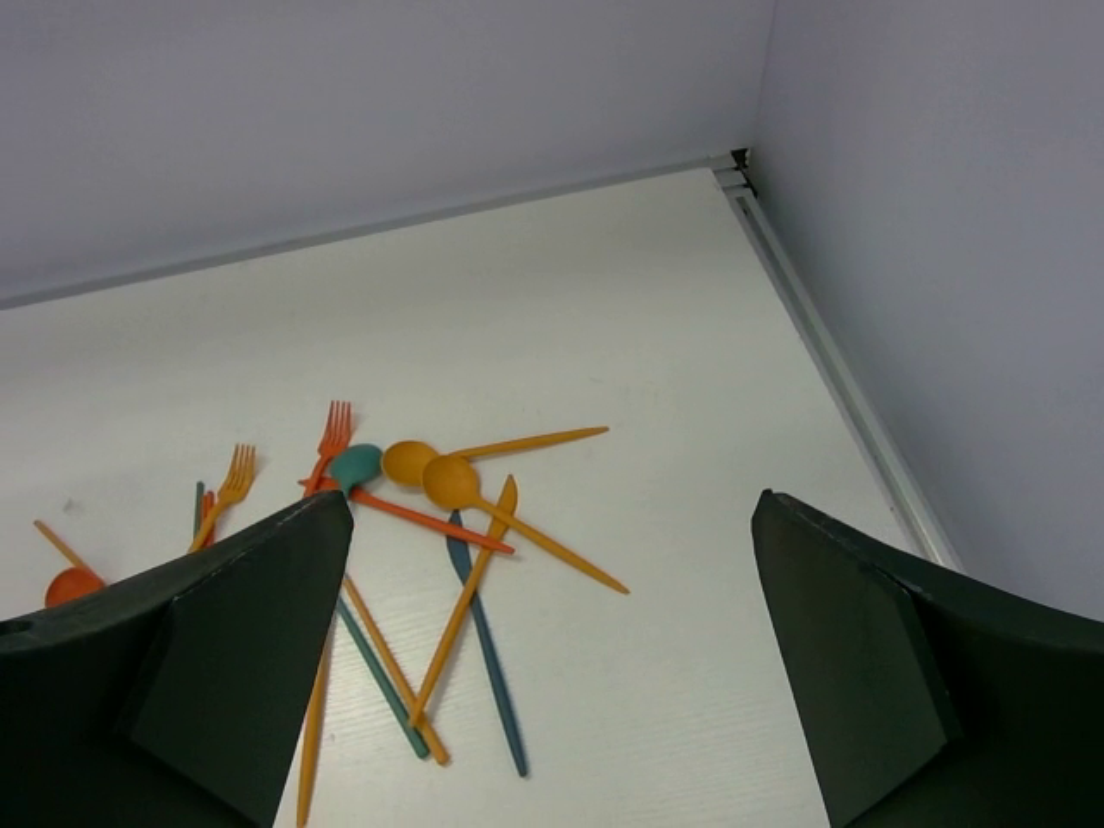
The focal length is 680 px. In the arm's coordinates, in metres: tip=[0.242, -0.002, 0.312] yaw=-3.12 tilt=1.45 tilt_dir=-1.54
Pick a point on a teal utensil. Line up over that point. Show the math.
Teal utensil: at (354, 466)
Going straight down, the gripper lands at: (600, 736)
Gap right in the image ≈ -0.182 m
Gap up in the image ≈ 0.192 m
Image right, in the arm's axes = (cos(yaw), sin(yaw)) = (cos(-3.12), sin(-3.12)) = (-1.000, -0.022)
Image up, in the arm's axes = (-sin(yaw), cos(yaw)) = (0.022, -1.000)
Move = gap right × image right + gap up × image up = -0.182 × (-1.000, -0.022) + 0.192 × (0.022, -1.000) = (0.186, -0.188) m
New position = tip + move = (0.242, -0.002) + (0.186, -0.188) = (0.428, -0.190) m
Distance to move = √(0.186² + (-0.188)²) = 0.264 m
Already lined up (within 0.02 m)? 0.264 ≥ 0.02, so no
